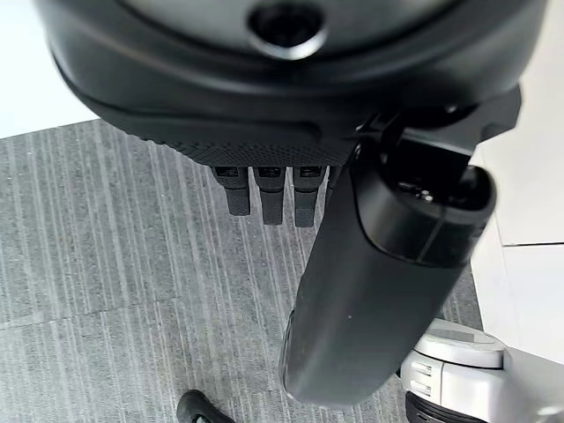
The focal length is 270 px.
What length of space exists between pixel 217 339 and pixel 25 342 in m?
0.390

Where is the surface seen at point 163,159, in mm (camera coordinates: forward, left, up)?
(559, 276, 131)

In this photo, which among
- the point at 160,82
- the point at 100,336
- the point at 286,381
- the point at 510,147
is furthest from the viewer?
the point at 100,336

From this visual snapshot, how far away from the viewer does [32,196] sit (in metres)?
0.544

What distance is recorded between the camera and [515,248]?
439 mm

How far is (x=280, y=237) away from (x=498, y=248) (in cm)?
40.5

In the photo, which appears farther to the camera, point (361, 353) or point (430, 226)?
point (361, 353)

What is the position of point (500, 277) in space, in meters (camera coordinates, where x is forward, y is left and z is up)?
(0.483, -0.371, -0.099)

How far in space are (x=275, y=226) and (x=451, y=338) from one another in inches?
15.49

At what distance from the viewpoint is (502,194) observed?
1.467 feet

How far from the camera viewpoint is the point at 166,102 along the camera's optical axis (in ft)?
0.173

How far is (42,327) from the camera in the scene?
21.29 inches

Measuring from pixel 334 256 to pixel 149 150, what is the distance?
1.973 feet

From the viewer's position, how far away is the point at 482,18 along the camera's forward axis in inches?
1.52

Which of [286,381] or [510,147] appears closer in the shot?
[286,381]

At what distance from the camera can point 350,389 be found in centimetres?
8.9

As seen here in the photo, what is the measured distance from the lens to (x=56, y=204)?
546 millimetres

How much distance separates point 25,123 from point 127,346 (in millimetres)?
521

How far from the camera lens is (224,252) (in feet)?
1.859

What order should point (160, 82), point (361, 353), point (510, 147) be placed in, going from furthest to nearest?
point (510, 147)
point (361, 353)
point (160, 82)

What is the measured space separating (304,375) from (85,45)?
10.3cm

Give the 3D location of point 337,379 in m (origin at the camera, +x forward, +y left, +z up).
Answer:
(0.087, -0.014, -0.051)
